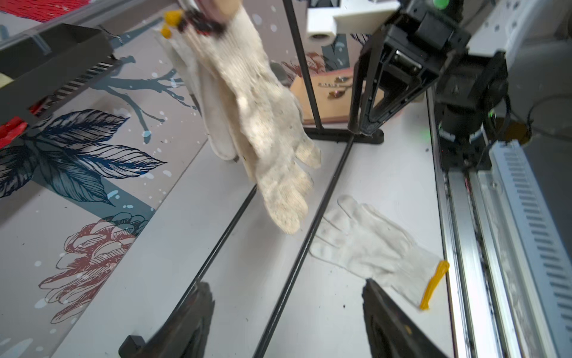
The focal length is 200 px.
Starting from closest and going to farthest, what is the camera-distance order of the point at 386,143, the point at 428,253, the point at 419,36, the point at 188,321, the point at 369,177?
the point at 188,321 → the point at 419,36 → the point at 428,253 → the point at 369,177 → the point at 386,143

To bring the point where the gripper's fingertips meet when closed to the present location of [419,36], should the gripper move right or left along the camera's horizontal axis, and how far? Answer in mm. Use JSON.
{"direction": "right", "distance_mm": 116}

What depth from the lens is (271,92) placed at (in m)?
0.236

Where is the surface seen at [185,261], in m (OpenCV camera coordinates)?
(-0.229, 0.186, 0.461)

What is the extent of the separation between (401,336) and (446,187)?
0.405m

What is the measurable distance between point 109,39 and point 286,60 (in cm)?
53.8

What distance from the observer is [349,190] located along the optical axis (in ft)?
1.405

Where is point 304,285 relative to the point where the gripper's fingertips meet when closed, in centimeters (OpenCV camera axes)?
(3.3, 12.7, 24.9)

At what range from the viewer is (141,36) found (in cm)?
62.2

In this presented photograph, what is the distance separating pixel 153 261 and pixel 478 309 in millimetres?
620

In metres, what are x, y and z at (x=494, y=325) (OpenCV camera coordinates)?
(0.264, 0.177, 0.252)

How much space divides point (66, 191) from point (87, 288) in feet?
0.773

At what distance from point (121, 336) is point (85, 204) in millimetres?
317

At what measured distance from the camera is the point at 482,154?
367 millimetres

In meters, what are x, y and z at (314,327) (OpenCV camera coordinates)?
(0.045, 0.216, 0.305)

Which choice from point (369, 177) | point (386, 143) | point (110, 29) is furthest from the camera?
point (110, 29)

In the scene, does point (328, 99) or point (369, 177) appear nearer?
point (369, 177)

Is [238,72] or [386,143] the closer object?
[238,72]

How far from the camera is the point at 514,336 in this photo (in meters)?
0.237

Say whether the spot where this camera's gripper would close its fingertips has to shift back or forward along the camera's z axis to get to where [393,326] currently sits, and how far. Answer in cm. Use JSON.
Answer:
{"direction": "back", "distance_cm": 2.6}

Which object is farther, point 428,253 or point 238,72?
point 428,253

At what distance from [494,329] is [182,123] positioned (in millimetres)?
889

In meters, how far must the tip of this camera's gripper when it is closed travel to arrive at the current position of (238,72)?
0.195

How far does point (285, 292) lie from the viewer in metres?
0.343

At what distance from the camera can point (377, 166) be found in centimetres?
44.2

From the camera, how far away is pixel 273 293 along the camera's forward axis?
35.4 centimetres

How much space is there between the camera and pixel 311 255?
371 millimetres
